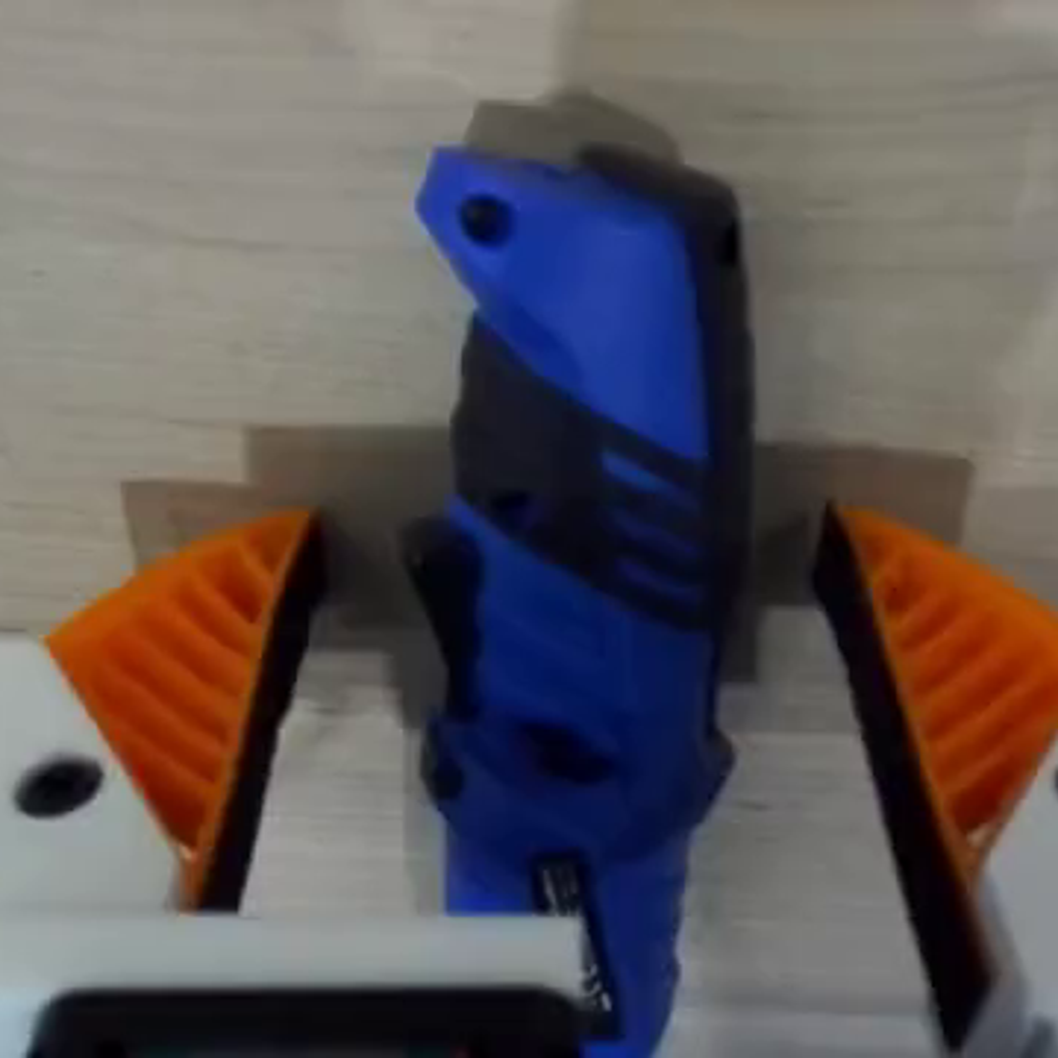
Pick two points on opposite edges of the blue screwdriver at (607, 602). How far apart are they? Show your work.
True size ≈ 5.7 cm
Edges: (419, 596), (736, 607)
Size in the image = sqrt((736 - 419)^2 + (607 - 596)^2) = 317 px
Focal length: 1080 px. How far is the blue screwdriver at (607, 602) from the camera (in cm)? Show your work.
Depth = focal length * true size / size in the image = 1080 * 5.7 / 317 = 19.4 cm
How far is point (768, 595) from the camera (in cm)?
21.4
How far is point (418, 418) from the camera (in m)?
0.195
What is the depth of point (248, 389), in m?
0.191
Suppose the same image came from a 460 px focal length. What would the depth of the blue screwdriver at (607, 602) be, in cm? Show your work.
Depth = focal length * true size / size in the image = 460 * 5.7 / 317 = 8.3 cm
